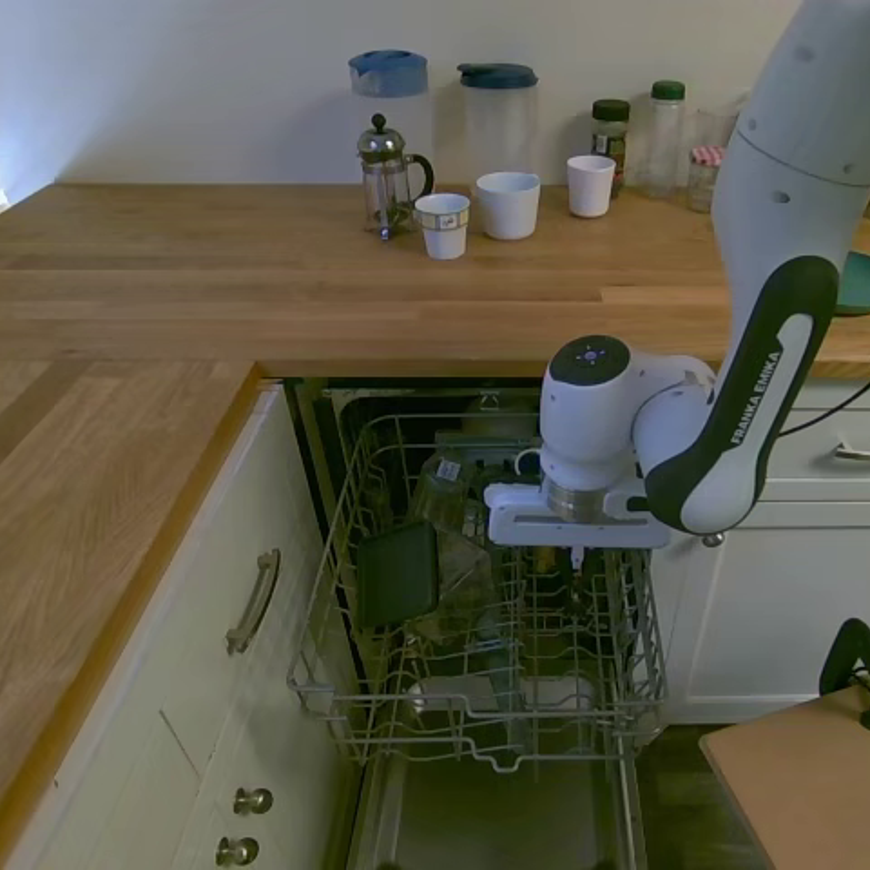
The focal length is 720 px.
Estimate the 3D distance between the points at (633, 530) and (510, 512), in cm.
13.3
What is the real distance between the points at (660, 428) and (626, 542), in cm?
19.6
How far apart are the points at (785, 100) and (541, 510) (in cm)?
43.5
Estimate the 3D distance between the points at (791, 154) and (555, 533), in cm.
44.1
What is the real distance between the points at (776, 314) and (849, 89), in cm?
14.4
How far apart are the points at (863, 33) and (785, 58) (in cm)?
4.8
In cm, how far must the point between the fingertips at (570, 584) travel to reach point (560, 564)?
5.6
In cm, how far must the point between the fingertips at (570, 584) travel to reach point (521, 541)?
12.0
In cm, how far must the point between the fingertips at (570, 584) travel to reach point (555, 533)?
12.1
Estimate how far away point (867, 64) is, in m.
0.435
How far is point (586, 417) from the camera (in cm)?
62.4
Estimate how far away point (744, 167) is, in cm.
50.3
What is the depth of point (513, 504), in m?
0.744
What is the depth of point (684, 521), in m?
0.600
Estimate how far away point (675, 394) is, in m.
0.641
